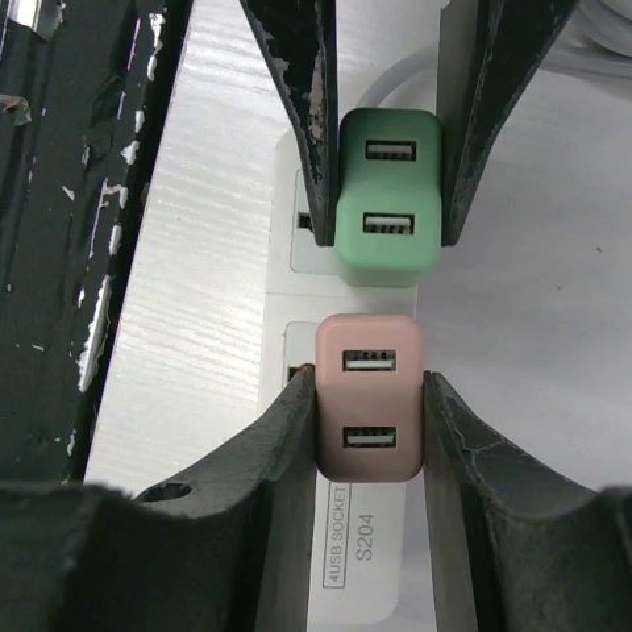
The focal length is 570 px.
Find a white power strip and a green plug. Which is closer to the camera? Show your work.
White power strip: at (365, 512), depth ≈ 20.7 cm
Green plug: at (389, 203), depth ≈ 13.7 cm
Compare the depths: 13.7 < 20.7
Answer: green plug
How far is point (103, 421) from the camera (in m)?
0.23
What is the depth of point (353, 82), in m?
0.21
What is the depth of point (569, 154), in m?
0.21
